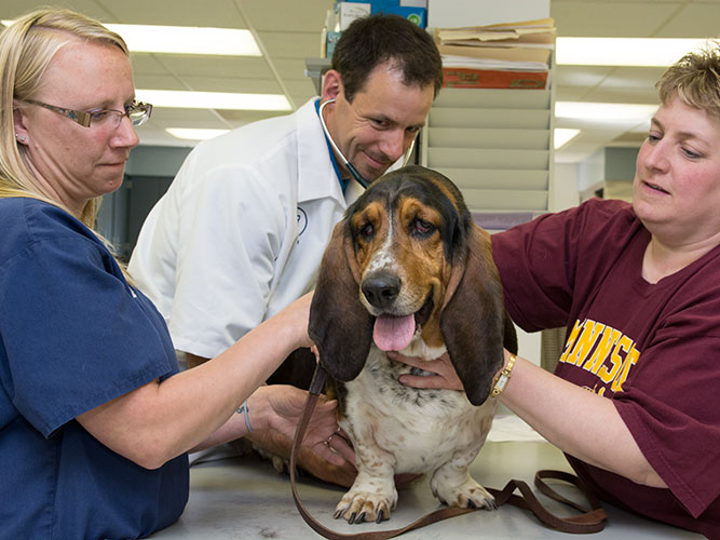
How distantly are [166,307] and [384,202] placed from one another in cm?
116

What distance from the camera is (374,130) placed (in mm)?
2355

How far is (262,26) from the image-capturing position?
7308mm

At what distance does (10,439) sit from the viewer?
1.26 metres

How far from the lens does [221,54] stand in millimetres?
8501

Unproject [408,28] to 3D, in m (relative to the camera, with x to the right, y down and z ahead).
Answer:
(0.17, -0.82, 2.43)

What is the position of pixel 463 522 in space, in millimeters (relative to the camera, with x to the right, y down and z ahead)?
(236, 573, 1622)

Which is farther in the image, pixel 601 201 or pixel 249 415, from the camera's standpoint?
pixel 601 201

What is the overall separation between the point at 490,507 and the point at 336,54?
158 centimetres

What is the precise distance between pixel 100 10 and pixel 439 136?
5184mm

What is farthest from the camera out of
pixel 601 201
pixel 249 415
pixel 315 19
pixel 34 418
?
pixel 315 19

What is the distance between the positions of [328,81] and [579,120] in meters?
9.85

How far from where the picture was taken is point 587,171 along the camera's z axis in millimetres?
14956

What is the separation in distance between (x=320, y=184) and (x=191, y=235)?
481mm

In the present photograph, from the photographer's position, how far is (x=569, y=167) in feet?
51.8

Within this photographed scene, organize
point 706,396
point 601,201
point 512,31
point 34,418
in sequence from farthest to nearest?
point 512,31 → point 601,201 → point 706,396 → point 34,418

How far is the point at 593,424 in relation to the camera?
145 centimetres

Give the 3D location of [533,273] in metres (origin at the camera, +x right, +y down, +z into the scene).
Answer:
(0.50, 0.01, 2.07)

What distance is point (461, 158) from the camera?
319 centimetres

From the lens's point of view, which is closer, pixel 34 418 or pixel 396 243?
pixel 34 418

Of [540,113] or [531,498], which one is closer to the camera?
[531,498]

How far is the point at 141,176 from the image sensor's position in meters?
15.8

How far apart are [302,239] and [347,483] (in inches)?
33.8
